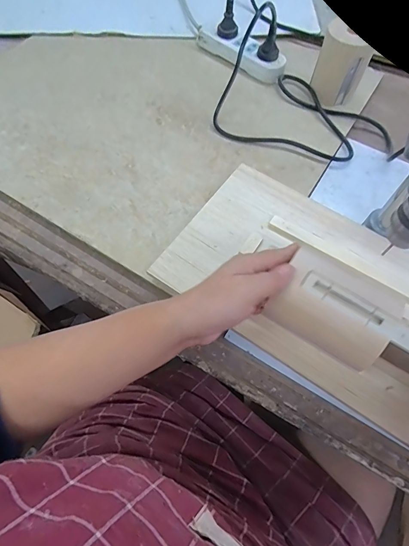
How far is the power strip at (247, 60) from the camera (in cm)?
60.9
